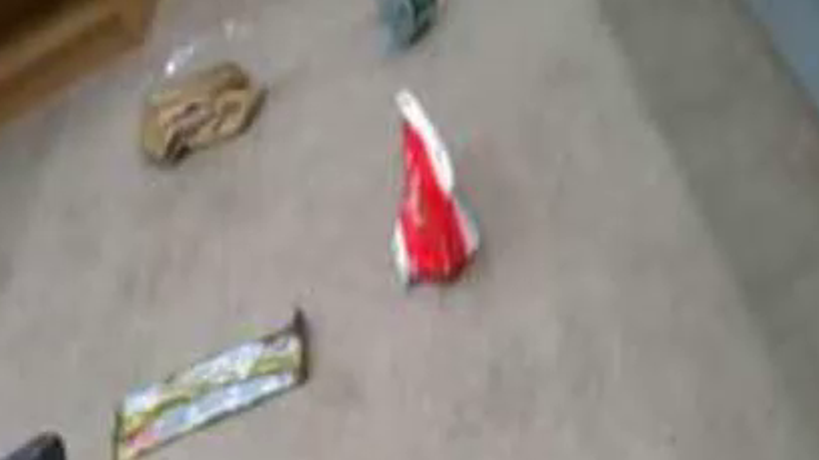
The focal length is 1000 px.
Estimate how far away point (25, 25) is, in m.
1.79
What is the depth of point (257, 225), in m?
1.12
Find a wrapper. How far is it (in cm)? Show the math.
Position in the image: (213, 388)
Edges: (113, 439), (306, 345)
Apparent size = sqrt((306 - 113)^2 + (439 - 345)^2) = 215 px
True size ≈ 20.2 cm
Distance = focal length * true size / apparent size = 1000 * 20.2 / 215 = 94.0 cm
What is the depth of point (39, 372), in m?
1.12
